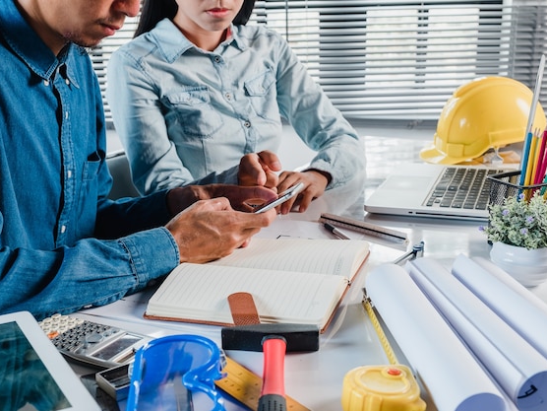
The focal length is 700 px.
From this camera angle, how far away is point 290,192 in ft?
4.43

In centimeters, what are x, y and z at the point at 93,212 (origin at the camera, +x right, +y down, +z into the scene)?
(-35, 1, 135)

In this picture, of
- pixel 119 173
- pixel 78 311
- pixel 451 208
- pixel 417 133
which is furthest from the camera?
pixel 417 133

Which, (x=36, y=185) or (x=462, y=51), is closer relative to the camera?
(x=36, y=185)

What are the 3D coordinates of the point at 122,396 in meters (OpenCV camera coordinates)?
(-0.15, 0.19, 0.69)

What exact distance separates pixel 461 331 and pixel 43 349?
416mm

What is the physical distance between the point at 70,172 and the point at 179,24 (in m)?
0.68

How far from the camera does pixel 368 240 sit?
1.21 meters

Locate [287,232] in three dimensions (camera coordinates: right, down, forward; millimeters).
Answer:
(26, 48, 1271)

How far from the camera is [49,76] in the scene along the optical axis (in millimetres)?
1146

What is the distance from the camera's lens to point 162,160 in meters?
1.58

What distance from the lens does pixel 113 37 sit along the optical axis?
306 centimetres

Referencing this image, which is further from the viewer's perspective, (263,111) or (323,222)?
(263,111)

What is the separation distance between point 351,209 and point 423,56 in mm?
1505

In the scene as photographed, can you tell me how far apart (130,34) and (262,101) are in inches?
57.7

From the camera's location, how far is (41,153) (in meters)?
1.13

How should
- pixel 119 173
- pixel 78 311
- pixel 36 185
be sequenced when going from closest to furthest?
pixel 78 311, pixel 36 185, pixel 119 173

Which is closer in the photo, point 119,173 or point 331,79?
point 119,173

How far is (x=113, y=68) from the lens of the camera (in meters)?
1.69

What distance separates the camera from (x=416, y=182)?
1.57 metres

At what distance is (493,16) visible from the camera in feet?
8.83

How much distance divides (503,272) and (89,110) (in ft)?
2.67

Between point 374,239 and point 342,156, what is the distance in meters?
0.51
